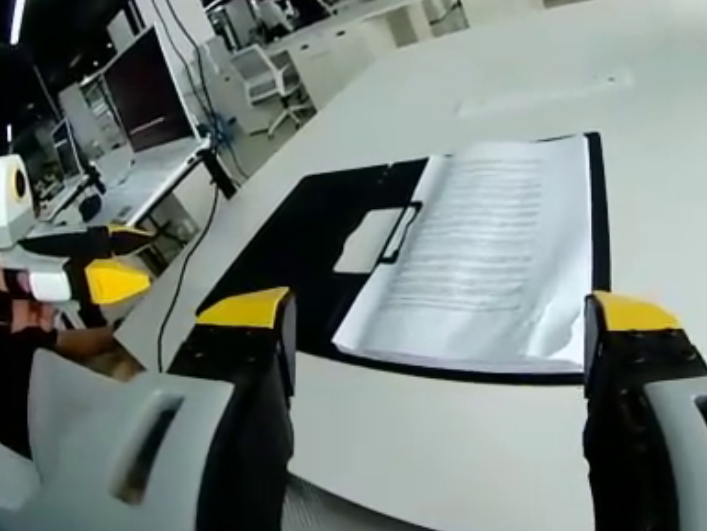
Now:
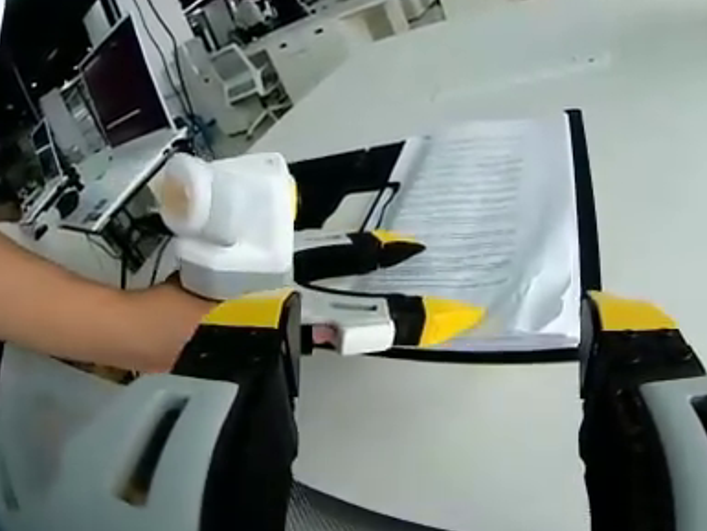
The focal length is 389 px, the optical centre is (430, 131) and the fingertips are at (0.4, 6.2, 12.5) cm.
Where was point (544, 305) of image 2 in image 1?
[555, 333]
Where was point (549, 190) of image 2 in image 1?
[566, 216]
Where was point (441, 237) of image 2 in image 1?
[459, 260]
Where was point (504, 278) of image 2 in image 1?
[518, 304]
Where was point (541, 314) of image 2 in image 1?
[552, 341]
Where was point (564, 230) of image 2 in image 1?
[578, 258]
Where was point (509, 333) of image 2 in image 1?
[521, 357]
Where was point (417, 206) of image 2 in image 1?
[438, 227]
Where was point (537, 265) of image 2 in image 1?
[550, 292]
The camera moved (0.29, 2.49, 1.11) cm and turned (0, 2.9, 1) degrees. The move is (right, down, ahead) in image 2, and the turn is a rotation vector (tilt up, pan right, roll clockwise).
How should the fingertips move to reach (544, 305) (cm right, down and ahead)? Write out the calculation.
Match in image 1: (555, 333)
Lens distortion: too large to triangulate
Depth ≈ 23.3 cm
Right of the camera ≈ 7.6 cm
Down from the camera ≈ 11.6 cm
Offset = (right, down, depth) − fingertips = (7.6, 11.6, 23.3) − (0.4, 6.2, 12.5) = (7.2, 5.4, 10.8) cm
If I closed now, would that point be between the fingertips? no
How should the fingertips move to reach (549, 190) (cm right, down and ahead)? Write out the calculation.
Match in image 1: (566, 216)
Lens distortion: too large to triangulate
Depth ≈ 34.3 cm
Right of the camera ≈ 11.0 cm
Down from the camera ≈ 5.4 cm
Offset = (right, down, depth) − fingertips = (11.0, 5.4, 34.3) − (0.4, 6.2, 12.5) = (10.6, -0.8, 21.8) cm
If I closed now, would that point be between the fingertips? no
